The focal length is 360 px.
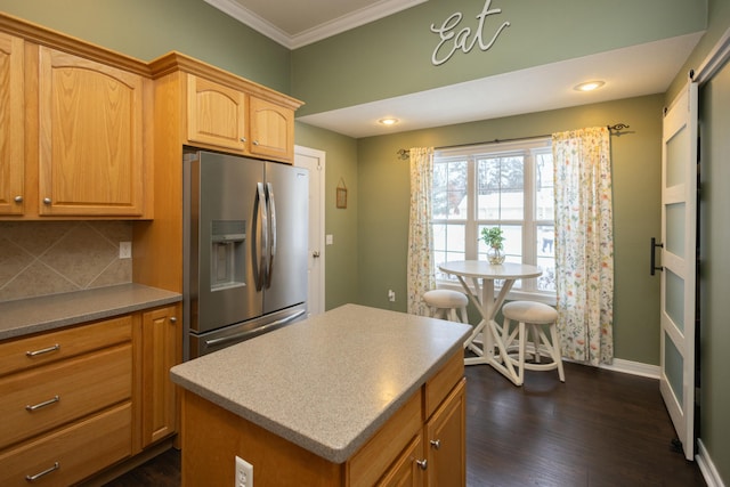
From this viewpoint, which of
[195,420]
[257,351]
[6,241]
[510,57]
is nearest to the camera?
[195,420]

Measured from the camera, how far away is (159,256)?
2.26 metres

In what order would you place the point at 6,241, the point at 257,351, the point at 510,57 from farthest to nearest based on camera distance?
the point at 510,57, the point at 6,241, the point at 257,351

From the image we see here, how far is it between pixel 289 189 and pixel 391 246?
2.01 metres

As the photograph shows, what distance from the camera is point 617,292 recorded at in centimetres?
323

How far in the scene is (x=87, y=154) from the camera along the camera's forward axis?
1.97 metres

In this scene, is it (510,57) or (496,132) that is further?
(496,132)

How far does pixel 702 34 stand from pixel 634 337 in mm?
2363

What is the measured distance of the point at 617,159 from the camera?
3.18 m

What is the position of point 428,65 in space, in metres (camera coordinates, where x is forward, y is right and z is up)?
(2.84, 0.50, 1.41)

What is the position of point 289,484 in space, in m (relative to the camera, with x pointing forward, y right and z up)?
(0.83, -0.18, -0.56)

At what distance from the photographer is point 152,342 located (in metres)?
2.02

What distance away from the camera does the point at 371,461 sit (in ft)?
2.83

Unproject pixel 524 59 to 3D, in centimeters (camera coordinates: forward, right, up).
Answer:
(246, 109, 126)

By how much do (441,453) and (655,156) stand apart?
3.19 m

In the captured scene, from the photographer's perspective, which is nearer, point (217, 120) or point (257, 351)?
point (257, 351)

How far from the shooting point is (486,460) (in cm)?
205

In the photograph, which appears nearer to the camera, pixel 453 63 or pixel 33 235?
pixel 33 235

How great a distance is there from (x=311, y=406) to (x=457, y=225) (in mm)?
3478

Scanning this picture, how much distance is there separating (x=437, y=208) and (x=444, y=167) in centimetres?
48

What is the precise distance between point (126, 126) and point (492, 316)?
122 inches

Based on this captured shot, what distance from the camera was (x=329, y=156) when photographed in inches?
163

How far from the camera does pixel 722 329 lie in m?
1.70
